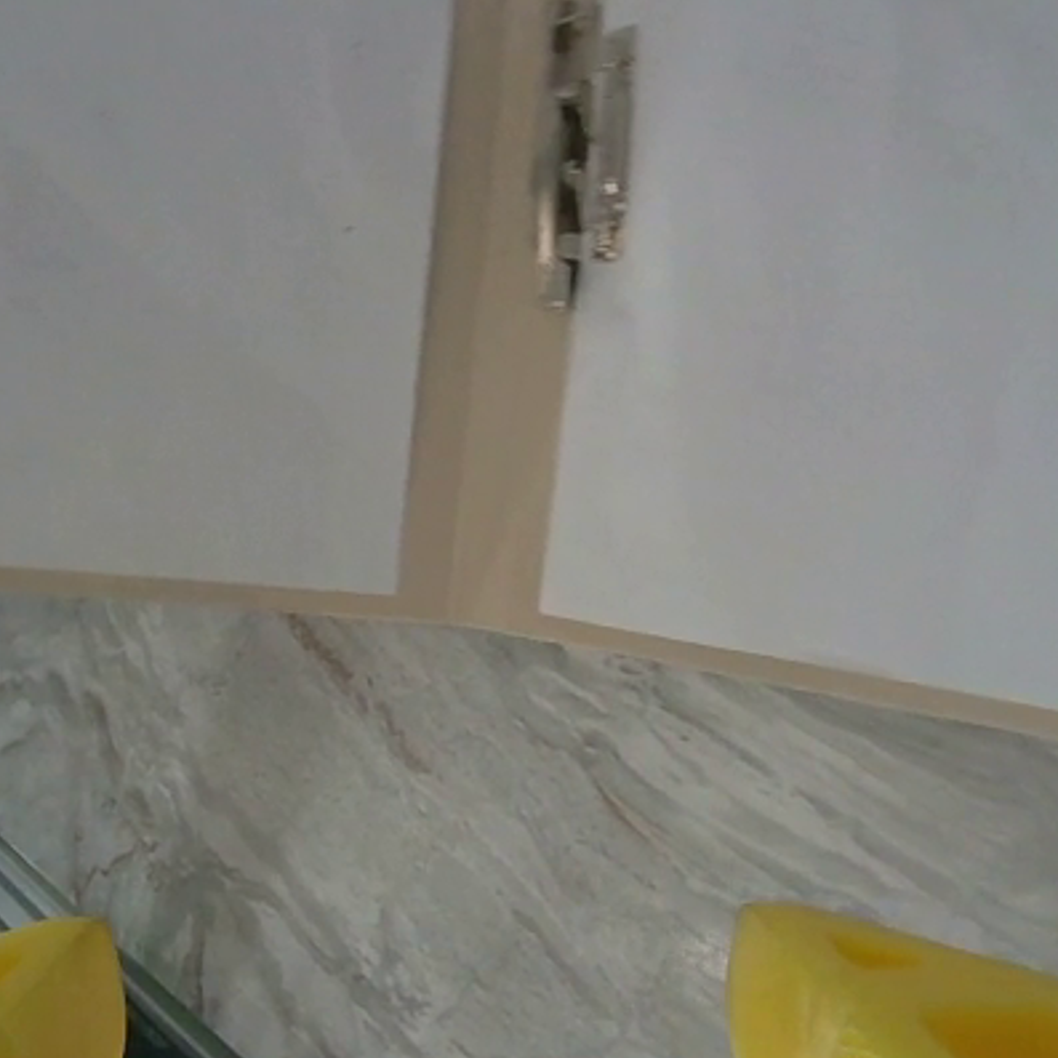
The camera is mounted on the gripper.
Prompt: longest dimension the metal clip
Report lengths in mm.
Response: 89 millimeters

